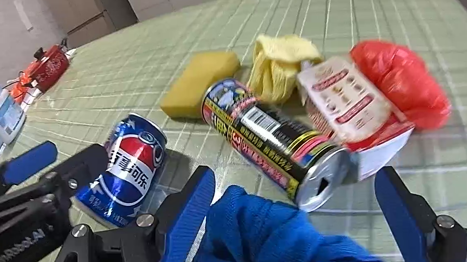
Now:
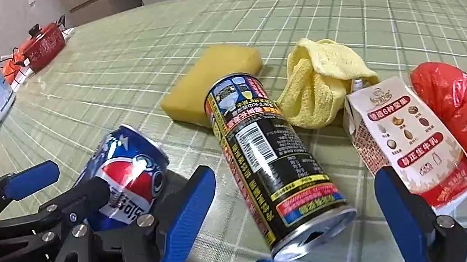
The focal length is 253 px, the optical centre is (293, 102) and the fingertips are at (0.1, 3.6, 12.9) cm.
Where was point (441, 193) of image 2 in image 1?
[373, 142]
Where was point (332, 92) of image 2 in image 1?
[285, 73]
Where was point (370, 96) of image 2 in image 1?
[315, 72]
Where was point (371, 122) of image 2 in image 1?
[315, 92]
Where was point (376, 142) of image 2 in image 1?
[318, 107]
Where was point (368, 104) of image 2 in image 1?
[313, 78]
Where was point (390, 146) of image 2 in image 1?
[329, 109]
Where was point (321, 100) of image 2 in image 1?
[276, 80]
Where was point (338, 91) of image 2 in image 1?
[291, 72]
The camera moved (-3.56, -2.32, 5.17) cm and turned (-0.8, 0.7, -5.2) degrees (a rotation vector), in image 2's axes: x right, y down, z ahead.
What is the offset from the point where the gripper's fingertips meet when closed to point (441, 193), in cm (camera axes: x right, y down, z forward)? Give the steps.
Same point in image 1: (373, 142)
Lens distortion: too large to triangulate
Depth ≈ 12.3 cm
Right of the camera ≈ 8.7 cm
Down from the camera ≈ 5.4 cm
From the fingertips = (right, down, depth) - fingertips = (8.7, 5.4, 12.3) - (0.1, 3.6, 12.9) = (8.6, 1.8, -0.6) cm
Would closing now pinch that exact spot? no
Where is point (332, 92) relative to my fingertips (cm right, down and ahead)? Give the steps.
Same point in image 1: (285, 73)
Lens distortion: small
With the camera's turn undone = (285, 73) rotated by (0.8, -0.7, 5.2) degrees = (285, 69)
Shift in x = 285 - 332 = -47 px
Pixels from centre = 285 - 293 = -8 px
Depth = (focal length * move right - pixels from centre * move ahead) / shift = (253 * (-3.56) - (-8) * 5.17) / (-47) = (-900.68 - (-41.36)) / (-47) = -859.32 / (-47) = 18.3 cm
Right of the camera = (x - centre x) * depth / focal length = (332 - 293) * 18.3 / 253 = 2.8 cm
Down from the camera = (y - centre y) * depth / focal length = (92 - 102) * 18.3 / 253 = -0.7 cm
From the fingertips = (right, down, depth) - fingertips = (2.8, -0.7, 18.3) - (0.1, 3.6, 12.9) = (2.7, -4.3, 5.4) cm
Would closing now pinch that exact spot? no
